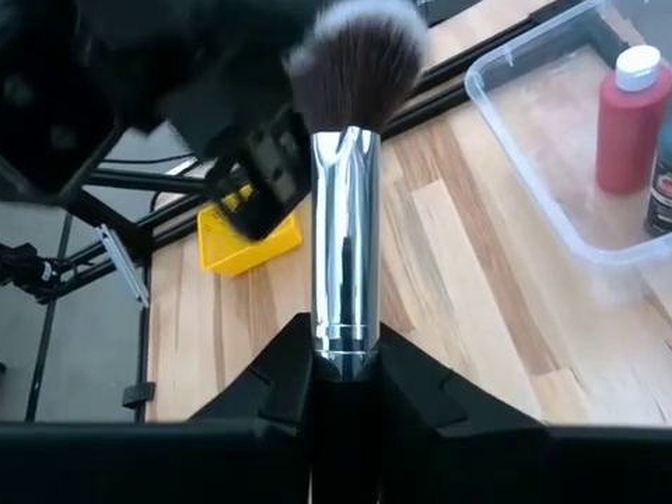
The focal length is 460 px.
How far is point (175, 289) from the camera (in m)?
0.741
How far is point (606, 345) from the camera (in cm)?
42.2
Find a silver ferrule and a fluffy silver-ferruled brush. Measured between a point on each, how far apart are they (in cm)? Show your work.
Silver ferrule: pixel (346, 149), depth ≈ 8.3 cm
Fluffy silver-ferruled brush: pixel (356, 62), depth ≈ 8.2 cm
Gap in the image plane ≈ 1.6 cm
Depth gap = 8.3 - 8.2 = 0.1 cm
Total distance = √(gap in the image plane² + depth gap²) = √(1.6² + 0.1²) = 1.6 cm
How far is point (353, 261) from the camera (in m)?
0.083
